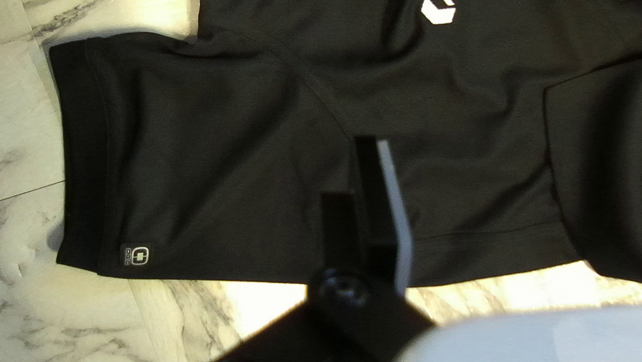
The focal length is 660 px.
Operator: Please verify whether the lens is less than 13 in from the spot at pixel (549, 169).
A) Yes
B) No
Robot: B) No
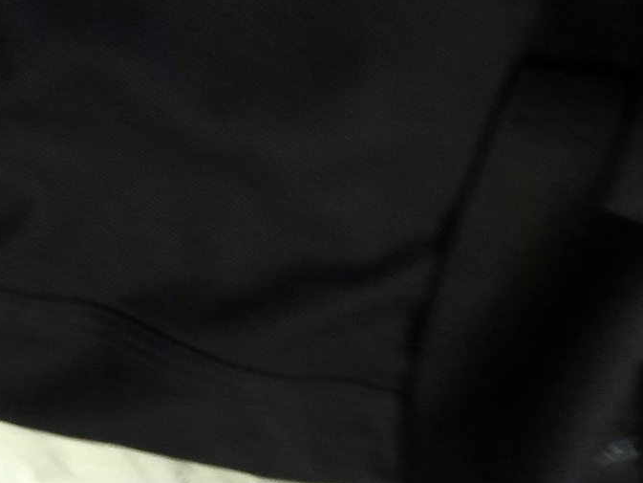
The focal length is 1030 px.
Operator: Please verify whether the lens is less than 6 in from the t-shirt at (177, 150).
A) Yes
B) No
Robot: B) No
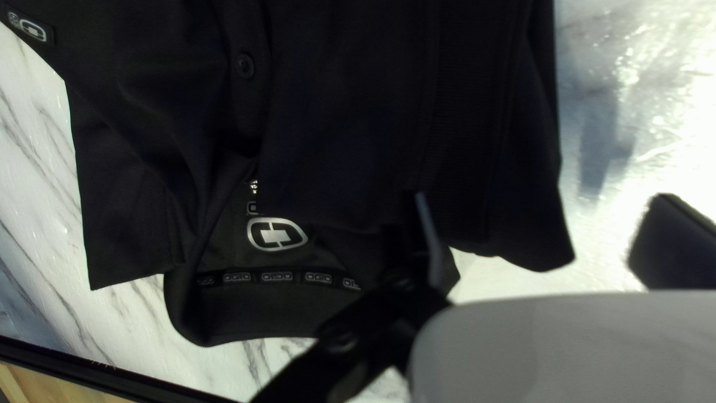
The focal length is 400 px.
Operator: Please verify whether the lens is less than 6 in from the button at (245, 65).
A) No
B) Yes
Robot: A) No
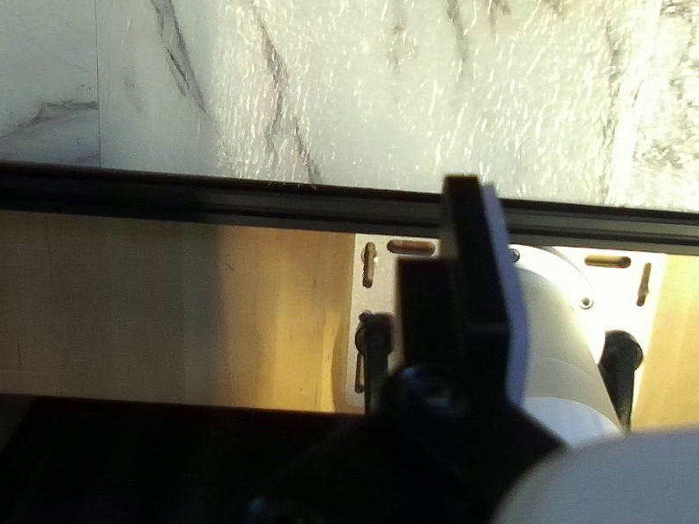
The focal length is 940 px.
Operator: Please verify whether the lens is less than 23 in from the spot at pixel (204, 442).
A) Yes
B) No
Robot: B) No
